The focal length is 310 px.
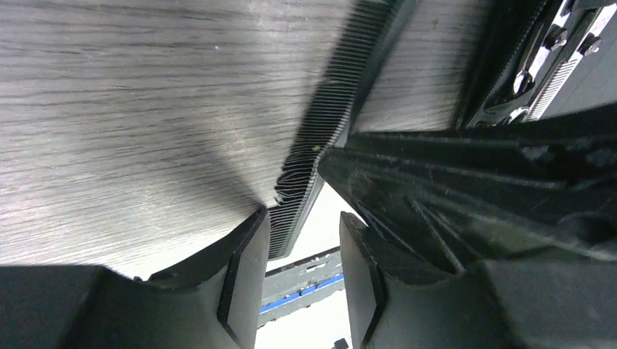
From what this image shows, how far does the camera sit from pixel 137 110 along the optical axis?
0.266ft

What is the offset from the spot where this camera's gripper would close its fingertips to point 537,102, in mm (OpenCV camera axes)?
(138, -62, 34)

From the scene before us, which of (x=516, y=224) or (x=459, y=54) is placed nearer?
(x=516, y=224)

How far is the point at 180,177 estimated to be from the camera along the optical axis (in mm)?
107

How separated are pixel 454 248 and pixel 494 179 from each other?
2.6 cm

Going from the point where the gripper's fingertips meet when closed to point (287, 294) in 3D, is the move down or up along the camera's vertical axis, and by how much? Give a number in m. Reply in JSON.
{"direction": "down", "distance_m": 0.081}

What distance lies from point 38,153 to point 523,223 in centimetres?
12.4

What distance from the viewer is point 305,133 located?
120 mm

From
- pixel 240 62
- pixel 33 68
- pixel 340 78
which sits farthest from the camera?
pixel 340 78

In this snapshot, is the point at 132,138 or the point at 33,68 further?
the point at 132,138

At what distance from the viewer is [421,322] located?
2.06 inches

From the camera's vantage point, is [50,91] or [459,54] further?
[459,54]

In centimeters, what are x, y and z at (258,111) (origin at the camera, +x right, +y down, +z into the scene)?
(-1.6, -2.1, 10.1)

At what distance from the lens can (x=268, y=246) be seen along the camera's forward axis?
14.3cm

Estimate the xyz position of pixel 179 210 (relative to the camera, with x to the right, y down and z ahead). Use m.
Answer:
(-0.049, 0.013, 0.119)

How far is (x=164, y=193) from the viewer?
109 mm

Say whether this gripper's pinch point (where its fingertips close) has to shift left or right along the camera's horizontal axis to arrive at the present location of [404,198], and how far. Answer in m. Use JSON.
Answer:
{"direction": "right", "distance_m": 0.035}

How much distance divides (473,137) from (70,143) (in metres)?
0.121

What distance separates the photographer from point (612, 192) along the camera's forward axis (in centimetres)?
7.6

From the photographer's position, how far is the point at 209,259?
0.083 metres

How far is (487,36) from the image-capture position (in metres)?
0.122

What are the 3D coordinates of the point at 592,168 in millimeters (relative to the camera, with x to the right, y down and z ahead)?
(86, -2, 94)

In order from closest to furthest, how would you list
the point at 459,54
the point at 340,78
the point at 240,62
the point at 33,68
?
the point at 33,68, the point at 240,62, the point at 340,78, the point at 459,54

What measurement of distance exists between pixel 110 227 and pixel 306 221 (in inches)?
3.85

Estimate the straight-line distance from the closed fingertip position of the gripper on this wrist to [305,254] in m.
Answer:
0.079

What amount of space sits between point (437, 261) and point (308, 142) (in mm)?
64

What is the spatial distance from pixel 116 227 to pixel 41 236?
0.020m
